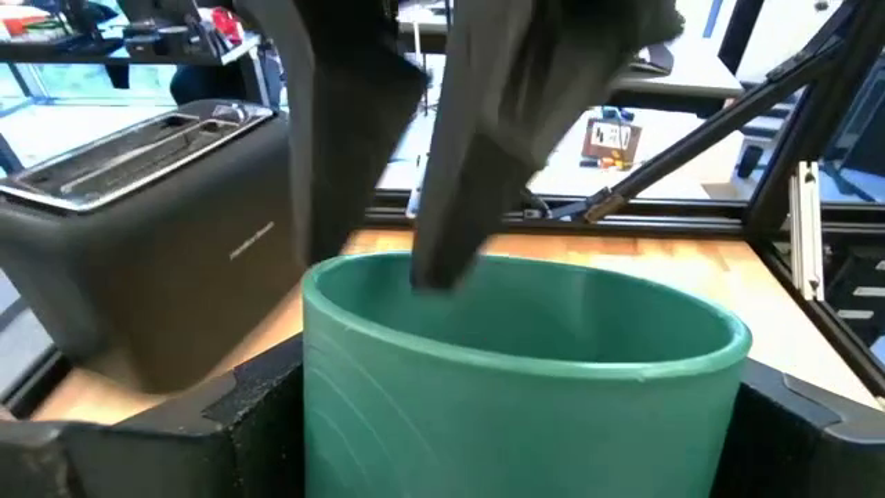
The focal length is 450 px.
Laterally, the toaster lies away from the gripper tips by 22 cm to the left.
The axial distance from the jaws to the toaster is 19 cm.
